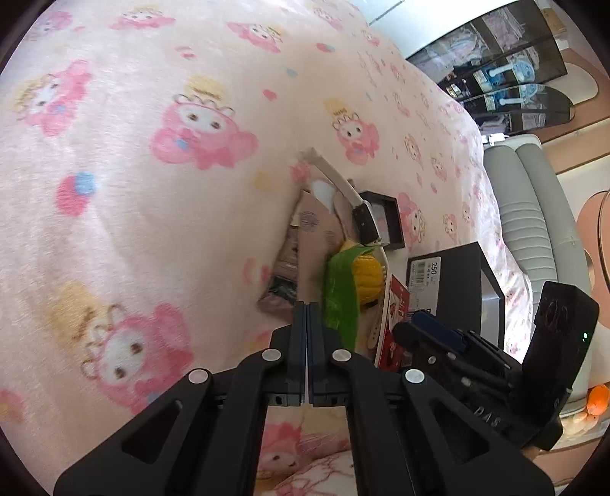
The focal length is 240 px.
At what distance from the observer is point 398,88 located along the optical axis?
1.728 ft

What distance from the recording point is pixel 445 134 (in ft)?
2.321

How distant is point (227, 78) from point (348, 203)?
18.7 cm

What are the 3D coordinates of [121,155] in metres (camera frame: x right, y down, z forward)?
(-0.121, -0.062, 0.111)

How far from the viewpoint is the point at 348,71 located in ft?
0.967

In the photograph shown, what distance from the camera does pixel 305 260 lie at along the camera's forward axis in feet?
0.639

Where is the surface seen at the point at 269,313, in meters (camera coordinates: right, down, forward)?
(-0.026, 0.048, 0.170)

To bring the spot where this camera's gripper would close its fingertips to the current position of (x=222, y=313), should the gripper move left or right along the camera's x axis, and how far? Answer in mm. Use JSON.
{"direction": "left", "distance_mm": 55}

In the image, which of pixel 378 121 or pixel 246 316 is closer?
pixel 246 316

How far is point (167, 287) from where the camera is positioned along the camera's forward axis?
0.125m

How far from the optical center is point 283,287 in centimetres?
18.1

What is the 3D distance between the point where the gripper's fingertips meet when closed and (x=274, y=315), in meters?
0.049

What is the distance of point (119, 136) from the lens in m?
0.110

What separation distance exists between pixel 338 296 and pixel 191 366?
0.406ft

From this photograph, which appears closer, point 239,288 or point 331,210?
point 239,288

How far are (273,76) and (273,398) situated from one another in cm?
29.4

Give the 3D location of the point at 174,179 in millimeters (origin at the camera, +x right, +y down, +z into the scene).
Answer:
(-88, -47, 136)

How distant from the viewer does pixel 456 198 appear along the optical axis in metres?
0.538

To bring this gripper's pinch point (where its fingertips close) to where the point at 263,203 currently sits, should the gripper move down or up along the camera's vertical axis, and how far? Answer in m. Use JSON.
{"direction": "up", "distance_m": 0.071}

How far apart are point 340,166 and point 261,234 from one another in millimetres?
136

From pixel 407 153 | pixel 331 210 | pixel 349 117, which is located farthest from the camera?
pixel 407 153

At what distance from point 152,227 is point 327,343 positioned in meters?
0.120

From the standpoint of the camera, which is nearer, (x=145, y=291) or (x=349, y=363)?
(x=349, y=363)

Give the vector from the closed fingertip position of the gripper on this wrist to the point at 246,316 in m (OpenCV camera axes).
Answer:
(-0.041, 0.013, 0.027)

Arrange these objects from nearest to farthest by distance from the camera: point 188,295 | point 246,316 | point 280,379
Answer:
point 280,379 < point 188,295 < point 246,316

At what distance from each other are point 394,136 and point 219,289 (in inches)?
15.43

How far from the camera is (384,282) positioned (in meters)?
0.210
